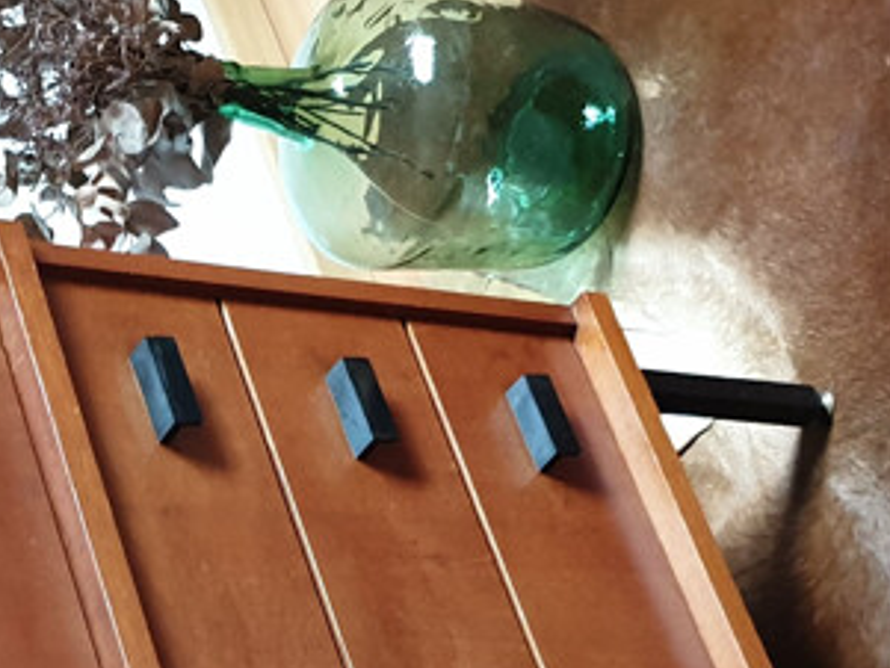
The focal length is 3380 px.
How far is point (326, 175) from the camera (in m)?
2.794
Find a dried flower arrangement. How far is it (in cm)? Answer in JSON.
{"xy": [51, 28], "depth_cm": 258.6}
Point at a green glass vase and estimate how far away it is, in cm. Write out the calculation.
Pixel: (445, 125)
Edge pixels: (223, 99), (634, 149)
Size in the image = √((634 - 223)² + (149 - 99)²) = 414 px
Physical size ≈ 34.0 cm
Distance = focal length · physical size / size in the image = 3380 · 34.0 / 414 = 277.6 cm
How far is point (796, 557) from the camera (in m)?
2.664
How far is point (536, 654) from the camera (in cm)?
239.4
